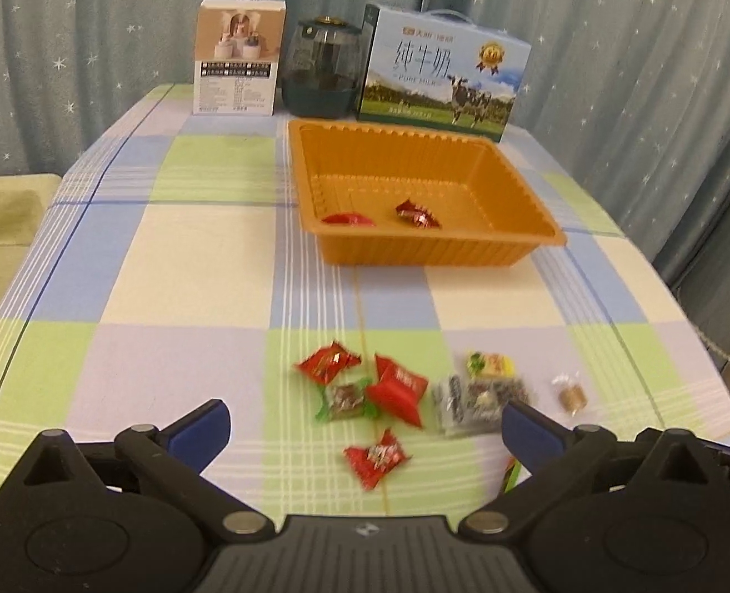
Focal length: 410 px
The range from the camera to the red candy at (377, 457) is 25.0 cm.
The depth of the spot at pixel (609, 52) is 73.6 cm.
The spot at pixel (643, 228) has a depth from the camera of 112.4 cm.
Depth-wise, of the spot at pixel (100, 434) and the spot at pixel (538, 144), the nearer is the spot at pixel (100, 434).
